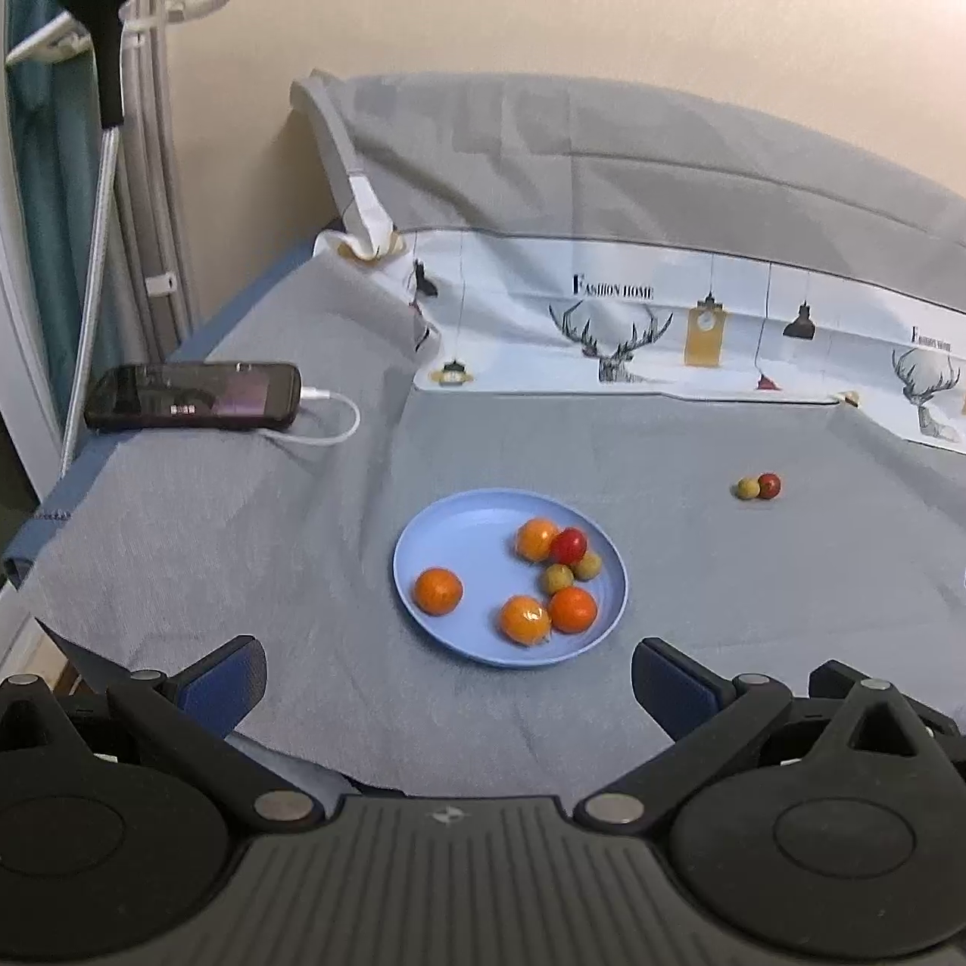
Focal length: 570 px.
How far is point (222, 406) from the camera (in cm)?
36.7
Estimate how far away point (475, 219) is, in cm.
70.7
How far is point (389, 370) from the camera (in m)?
0.563
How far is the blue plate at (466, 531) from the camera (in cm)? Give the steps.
Physical size: about 19.6 cm
Opposite edges: (398, 541), (621, 615)
Apparent size = sqrt((621 - 398)^2 + (615 - 541)^2) = 235 px
Depth = focal length * physical size / apparent size = 570 * 19.6 / 235 = 47.5 cm
